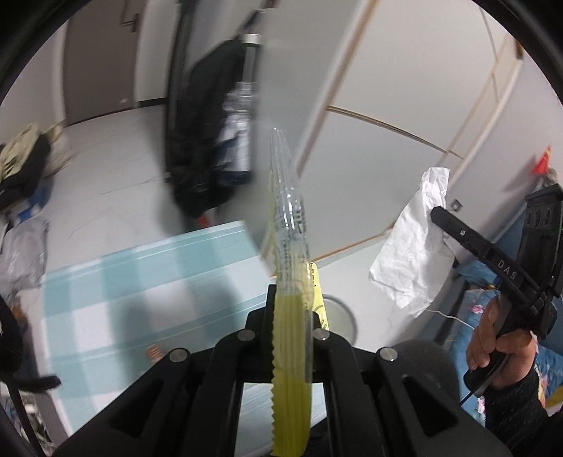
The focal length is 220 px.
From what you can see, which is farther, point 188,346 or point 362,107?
point 362,107

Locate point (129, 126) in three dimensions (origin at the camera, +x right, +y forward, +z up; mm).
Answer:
(-1288, 1330, 972)

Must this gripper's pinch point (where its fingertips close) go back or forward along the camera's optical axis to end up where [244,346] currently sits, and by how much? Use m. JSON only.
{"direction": "back", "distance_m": 0.059}

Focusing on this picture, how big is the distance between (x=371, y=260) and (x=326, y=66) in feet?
3.272

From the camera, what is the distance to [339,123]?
1.054 feet

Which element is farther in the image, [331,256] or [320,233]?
[331,256]

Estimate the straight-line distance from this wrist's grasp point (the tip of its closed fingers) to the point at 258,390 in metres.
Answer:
0.211

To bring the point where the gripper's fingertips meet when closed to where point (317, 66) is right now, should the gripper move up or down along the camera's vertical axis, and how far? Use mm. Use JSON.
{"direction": "up", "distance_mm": 298}

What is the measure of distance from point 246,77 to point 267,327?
1.501 ft

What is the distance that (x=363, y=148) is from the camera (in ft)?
1.344

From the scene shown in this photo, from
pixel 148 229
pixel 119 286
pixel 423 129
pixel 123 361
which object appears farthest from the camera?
pixel 148 229

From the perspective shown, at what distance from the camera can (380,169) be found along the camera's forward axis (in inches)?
20.41

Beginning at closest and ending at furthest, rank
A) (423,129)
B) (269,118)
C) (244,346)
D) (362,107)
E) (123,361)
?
1. (244,346)
2. (123,361)
3. (362,107)
4. (269,118)
5. (423,129)

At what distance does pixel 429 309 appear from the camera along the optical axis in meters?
0.934

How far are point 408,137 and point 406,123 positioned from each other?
6.2cm

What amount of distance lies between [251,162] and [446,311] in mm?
1063

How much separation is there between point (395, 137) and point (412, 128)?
2.93 inches

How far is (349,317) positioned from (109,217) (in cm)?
109.4

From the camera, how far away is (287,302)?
7.3cm

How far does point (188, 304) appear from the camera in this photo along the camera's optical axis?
0.297 metres

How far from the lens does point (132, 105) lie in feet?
5.064

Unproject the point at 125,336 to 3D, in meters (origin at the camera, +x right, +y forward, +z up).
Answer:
(-0.223, 0.231, -0.140)

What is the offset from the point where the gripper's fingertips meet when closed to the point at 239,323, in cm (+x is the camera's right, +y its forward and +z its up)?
(-6.0, 17.2, -9.1)

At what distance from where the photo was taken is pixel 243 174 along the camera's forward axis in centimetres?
43.8

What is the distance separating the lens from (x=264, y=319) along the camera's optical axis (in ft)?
0.291

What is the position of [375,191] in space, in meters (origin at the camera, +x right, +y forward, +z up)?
(0.292, 0.606, 0.147)

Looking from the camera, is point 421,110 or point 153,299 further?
point 421,110
